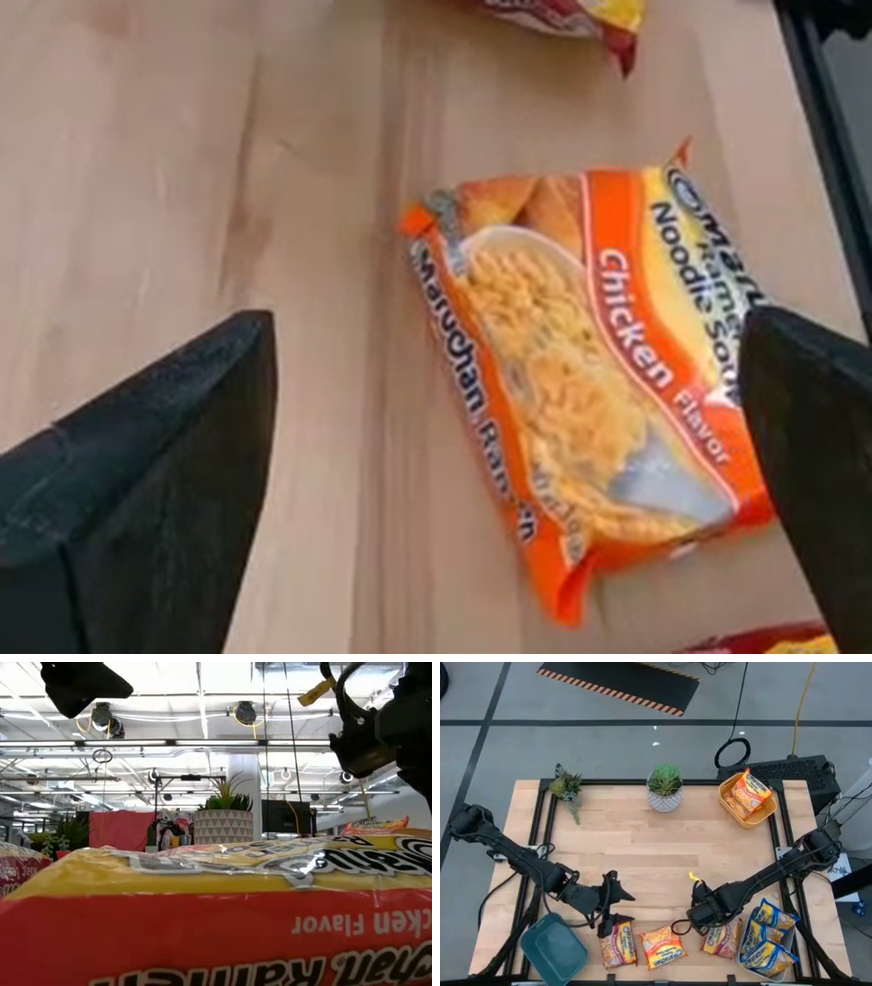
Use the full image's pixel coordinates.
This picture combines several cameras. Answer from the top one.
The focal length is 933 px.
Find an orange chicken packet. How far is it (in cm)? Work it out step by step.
Pixel: (593, 377)
Endpoints: (545, 178), (685, 545)
Size in the image = √((685 - 545)² + (545 - 178)²) = 393 px
Actual size ≈ 11.5 cm
Distance = focal length · actual size / size in the image = 933 · 11.5 / 393 = 27.3 cm
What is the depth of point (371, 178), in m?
0.325
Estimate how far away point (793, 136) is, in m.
0.389
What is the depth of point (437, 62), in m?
0.364
